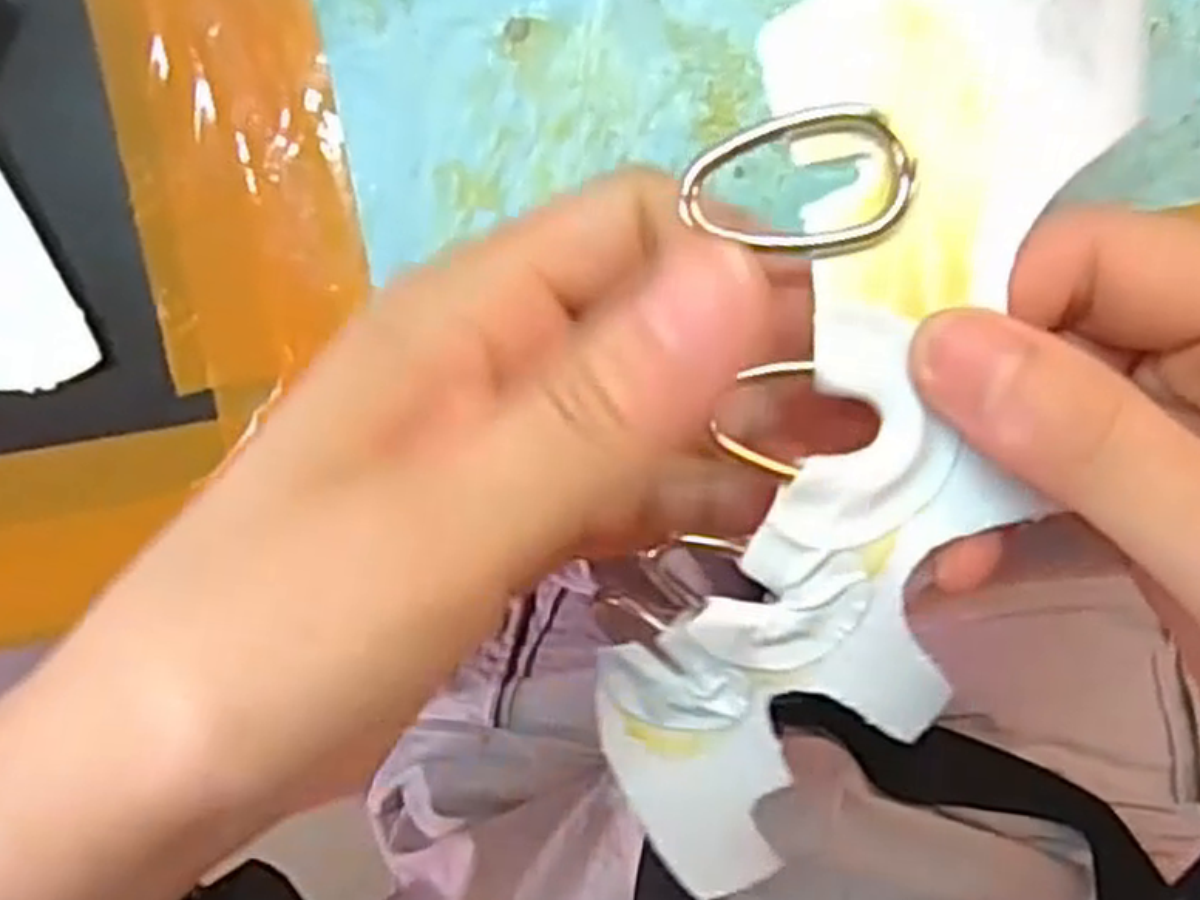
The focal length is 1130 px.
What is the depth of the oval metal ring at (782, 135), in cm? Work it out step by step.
Opposite edges: (677, 201), (915, 172)
Real span ≈ 3.5 cm
Span in pixels = √((915 − 677)² + (201 − 172)²) = 240 px
Depth = focal length × real span / span in pixels = 1130 × 3.5 / 240 = 16.5 cm
